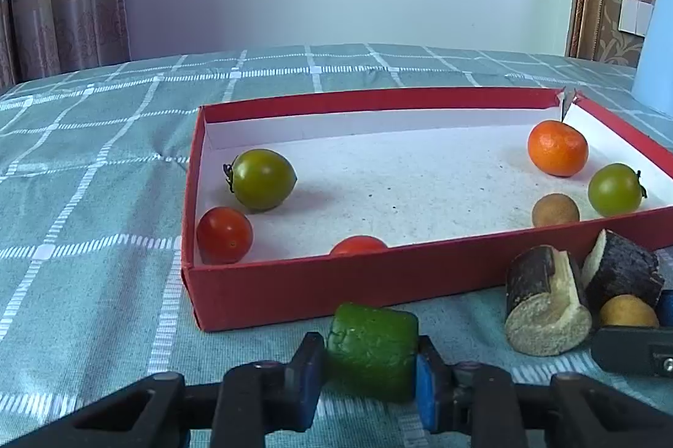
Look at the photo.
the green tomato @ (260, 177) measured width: 3.4 cm
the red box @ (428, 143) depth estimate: 32.9 cm
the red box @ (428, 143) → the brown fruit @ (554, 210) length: 12.7 cm
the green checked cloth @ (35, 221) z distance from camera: 23.1 cm
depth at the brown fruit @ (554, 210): 22.8 cm
